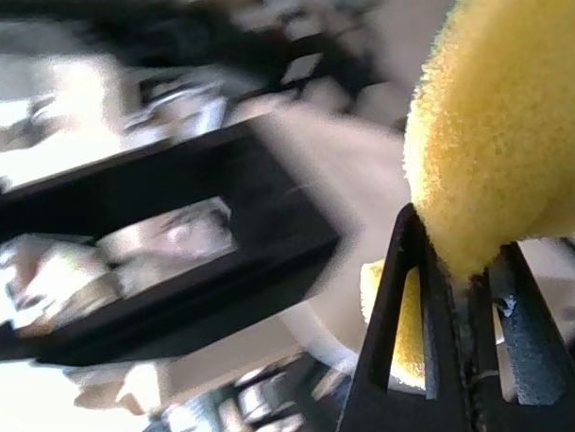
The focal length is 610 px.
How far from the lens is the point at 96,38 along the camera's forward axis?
0.548m

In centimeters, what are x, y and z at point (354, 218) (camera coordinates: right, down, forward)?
(3.3, 0.2, 28.9)

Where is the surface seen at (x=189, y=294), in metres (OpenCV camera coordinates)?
(-0.039, 0.033, 0.260)

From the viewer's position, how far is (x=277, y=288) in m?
0.273

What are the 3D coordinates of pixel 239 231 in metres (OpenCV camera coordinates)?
(-0.021, 0.007, 0.289)

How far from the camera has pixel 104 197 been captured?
29.8cm

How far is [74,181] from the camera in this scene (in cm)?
28.5

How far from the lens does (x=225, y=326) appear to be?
273mm

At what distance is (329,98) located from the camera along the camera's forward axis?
2.007ft

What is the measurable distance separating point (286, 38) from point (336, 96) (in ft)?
0.286

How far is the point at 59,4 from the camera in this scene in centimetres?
52.9

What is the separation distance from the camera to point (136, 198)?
304 millimetres

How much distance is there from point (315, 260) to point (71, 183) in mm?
112

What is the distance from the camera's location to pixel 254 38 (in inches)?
24.45
